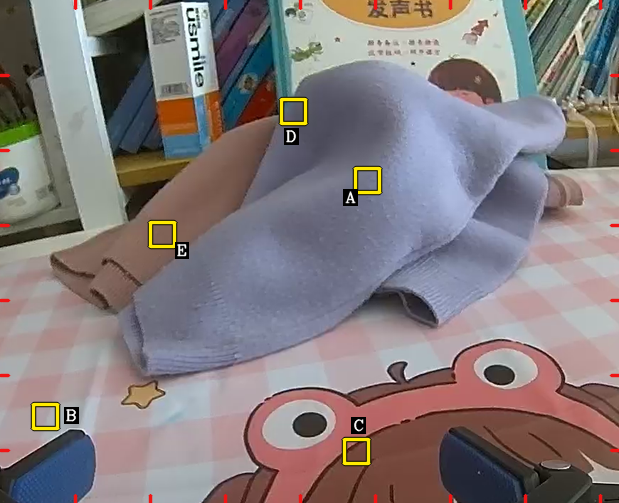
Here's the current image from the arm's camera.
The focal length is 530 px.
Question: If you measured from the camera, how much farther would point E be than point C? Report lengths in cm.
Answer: 14.1 centimetres

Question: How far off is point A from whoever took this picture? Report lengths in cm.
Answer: 27.3 centimetres

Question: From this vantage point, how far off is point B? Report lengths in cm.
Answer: 22.0 centimetres

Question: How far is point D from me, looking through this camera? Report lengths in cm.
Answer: 35.0 centimetres

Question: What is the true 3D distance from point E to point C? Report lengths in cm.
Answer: 20.0 centimetres

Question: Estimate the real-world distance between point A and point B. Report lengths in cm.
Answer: 19.9 centimetres

